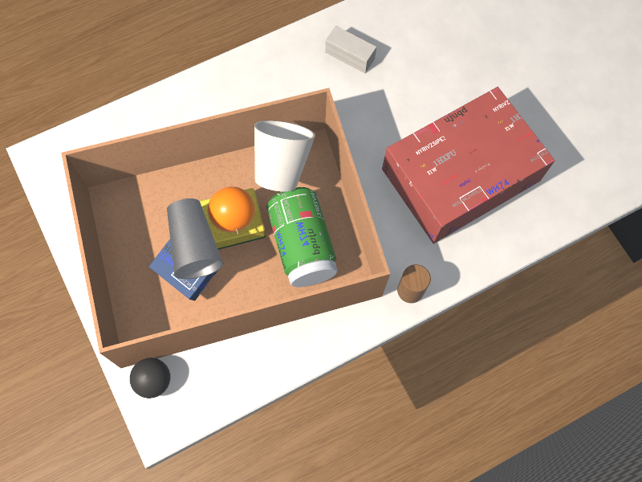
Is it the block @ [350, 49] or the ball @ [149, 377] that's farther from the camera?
The block.
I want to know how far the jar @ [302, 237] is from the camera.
Around 108.6cm.
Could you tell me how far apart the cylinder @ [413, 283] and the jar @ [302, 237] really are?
Around 17.3cm.
